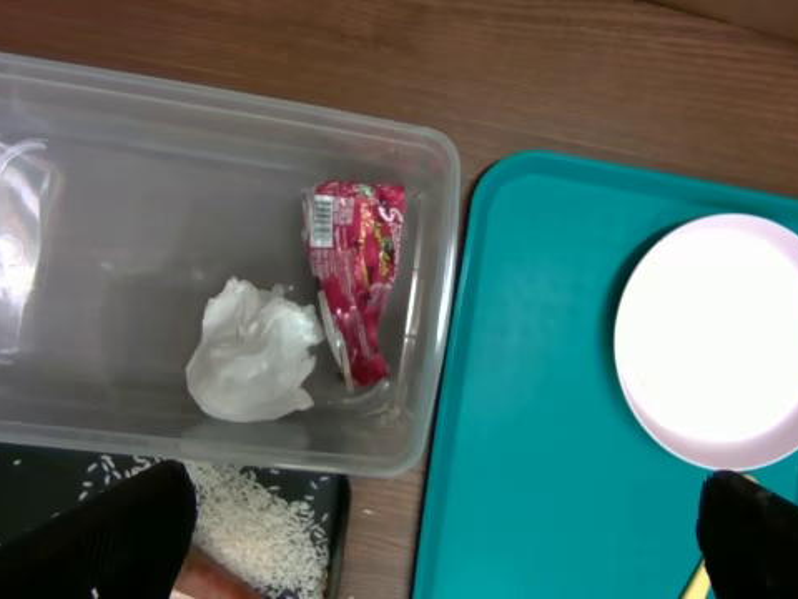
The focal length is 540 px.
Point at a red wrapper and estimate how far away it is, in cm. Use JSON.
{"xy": [361, 275], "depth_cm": 36.2}
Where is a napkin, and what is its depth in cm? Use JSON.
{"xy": [256, 351], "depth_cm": 31.5}
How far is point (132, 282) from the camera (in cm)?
36.6
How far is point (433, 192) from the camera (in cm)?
35.9
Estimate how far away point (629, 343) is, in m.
0.402
